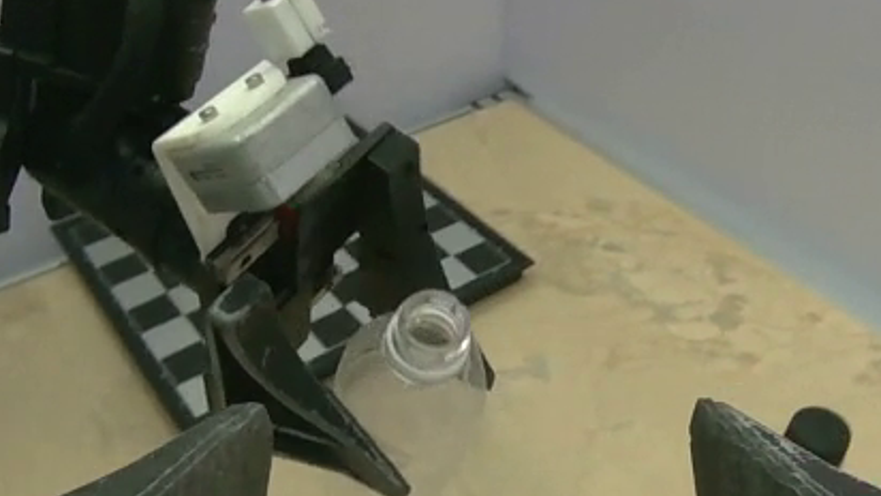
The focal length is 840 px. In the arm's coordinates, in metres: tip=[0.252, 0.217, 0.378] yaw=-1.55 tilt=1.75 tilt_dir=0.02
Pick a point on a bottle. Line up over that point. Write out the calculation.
Bottle: at (411, 370)
Where the gripper would land: below the picture
Error right in the picture ≈ -0.027 m
Error up in the picture ≈ 0.124 m
Picture right, in the arm's axes = (cos(yaw), sin(yaw)) = (cos(-1.55), sin(-1.55)) = (0.021, -1.000)
Picture up, in the arm's axes = (-sin(yaw), cos(yaw)) = (1.000, 0.021)
Move = error right × picture right + error up × picture up = -0.027 × (0.021, -1.000) + 0.124 × (1.000, 0.021) = (0.123, 0.030) m
Goal = tip + move = (0.252, 0.217) + (0.123, 0.030) = (0.375, 0.247) m
Distance to move = √(0.123² + 0.030²) = 0.127 m
Lined up already (within 0.02 m)? 0.127 ≥ 0.02, so no
